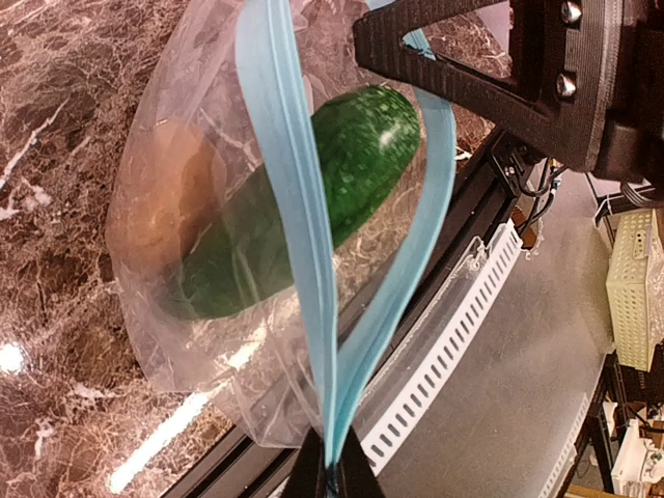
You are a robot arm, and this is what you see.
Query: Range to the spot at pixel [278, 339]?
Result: 228 millimeters
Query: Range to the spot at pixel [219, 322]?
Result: 213 millimeters
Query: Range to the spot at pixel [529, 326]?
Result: 376 millimeters
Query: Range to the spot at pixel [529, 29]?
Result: 94 millimeters
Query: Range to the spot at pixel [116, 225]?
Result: 190 millimeters
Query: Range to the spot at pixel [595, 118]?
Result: 72 millimeters
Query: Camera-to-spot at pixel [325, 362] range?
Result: 73 millimeters
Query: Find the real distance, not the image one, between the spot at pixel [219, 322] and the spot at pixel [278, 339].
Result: 41 millimeters
